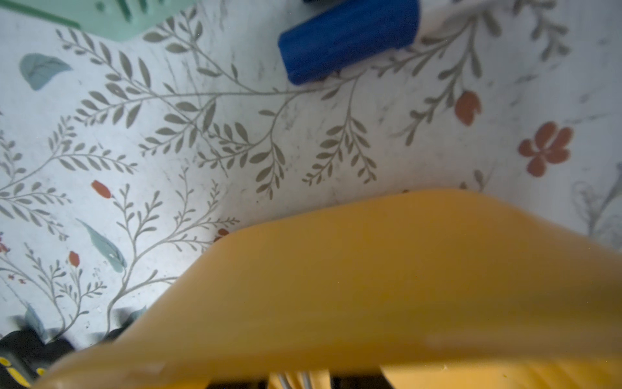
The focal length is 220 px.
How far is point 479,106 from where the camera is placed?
0.246 feet

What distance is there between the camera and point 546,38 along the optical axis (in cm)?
6.7

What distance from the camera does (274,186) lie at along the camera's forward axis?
0.09 m

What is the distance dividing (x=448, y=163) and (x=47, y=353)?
25.2cm

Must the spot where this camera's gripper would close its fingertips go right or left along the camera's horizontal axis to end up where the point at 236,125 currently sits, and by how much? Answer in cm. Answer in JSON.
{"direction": "left", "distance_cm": 2.7}

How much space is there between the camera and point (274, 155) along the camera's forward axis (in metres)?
0.09

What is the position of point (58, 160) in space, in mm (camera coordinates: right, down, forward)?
(-114, -13, 102)

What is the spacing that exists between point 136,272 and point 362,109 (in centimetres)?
13.9

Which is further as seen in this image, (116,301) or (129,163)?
(116,301)

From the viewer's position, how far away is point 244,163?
0.302 ft

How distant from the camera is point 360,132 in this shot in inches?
3.25

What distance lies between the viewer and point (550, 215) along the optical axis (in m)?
0.08

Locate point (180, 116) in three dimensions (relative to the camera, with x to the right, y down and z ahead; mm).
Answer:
(-49, -28, 89)

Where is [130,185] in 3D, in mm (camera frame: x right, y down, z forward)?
(-80, -2, 102)

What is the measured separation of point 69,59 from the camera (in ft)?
0.28

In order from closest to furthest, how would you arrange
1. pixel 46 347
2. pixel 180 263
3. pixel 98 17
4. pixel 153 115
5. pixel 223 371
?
pixel 223 371, pixel 98 17, pixel 153 115, pixel 180 263, pixel 46 347

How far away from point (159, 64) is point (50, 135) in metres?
0.07

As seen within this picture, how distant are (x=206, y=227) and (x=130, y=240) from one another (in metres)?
0.04

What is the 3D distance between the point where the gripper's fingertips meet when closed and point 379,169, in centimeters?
6.7

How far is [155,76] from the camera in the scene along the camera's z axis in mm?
84

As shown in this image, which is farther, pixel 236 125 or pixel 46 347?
pixel 46 347

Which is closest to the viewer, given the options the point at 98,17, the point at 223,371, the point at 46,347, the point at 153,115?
the point at 223,371

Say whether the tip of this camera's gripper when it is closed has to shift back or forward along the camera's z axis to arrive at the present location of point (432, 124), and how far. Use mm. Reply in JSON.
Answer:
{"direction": "back", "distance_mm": 17}

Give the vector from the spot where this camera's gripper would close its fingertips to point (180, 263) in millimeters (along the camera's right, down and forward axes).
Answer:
(-64, -15, 19)

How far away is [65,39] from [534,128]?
0.575ft

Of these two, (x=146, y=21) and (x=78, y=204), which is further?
(x=78, y=204)

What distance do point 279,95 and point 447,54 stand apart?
0.190 ft
